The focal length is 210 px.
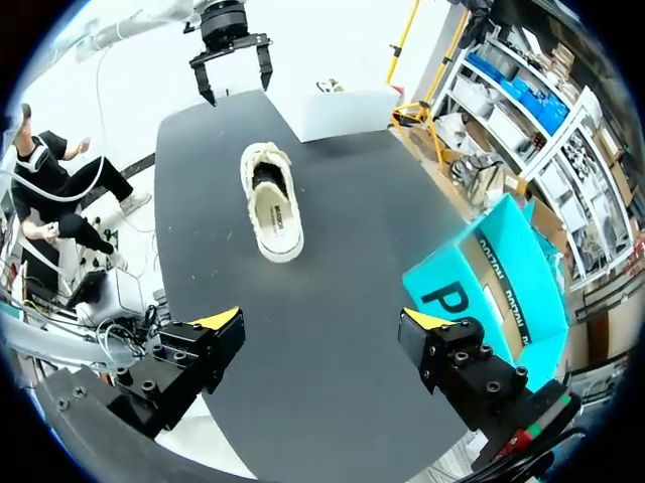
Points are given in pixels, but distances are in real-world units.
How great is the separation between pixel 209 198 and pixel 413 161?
0.536 m

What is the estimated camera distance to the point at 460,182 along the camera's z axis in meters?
1.496

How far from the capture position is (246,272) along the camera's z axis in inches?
13.22

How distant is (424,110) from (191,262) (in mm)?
2219

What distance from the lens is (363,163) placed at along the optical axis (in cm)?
49.9

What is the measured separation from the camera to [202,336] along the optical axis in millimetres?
65

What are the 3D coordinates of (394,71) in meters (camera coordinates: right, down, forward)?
(0.709, -1.690, 1.564)

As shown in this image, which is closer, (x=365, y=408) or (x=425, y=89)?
(x=365, y=408)

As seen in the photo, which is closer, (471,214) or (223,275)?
(223,275)

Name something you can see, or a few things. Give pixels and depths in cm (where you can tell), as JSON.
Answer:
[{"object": "shoebox", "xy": [504, 292]}, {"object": "sneaker", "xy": [270, 201], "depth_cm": 37.0}]

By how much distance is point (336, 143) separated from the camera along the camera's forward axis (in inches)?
20.38

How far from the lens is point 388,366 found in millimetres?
297

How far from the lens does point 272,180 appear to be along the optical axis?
1.099 feet

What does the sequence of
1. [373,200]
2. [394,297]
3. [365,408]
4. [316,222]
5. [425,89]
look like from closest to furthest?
[365,408], [394,297], [316,222], [373,200], [425,89]

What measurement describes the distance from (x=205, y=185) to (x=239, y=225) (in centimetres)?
14.0

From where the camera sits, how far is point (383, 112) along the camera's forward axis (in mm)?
515

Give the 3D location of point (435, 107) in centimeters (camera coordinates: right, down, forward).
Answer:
(122.9, -145.5, 177.0)

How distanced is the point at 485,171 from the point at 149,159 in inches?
103.63
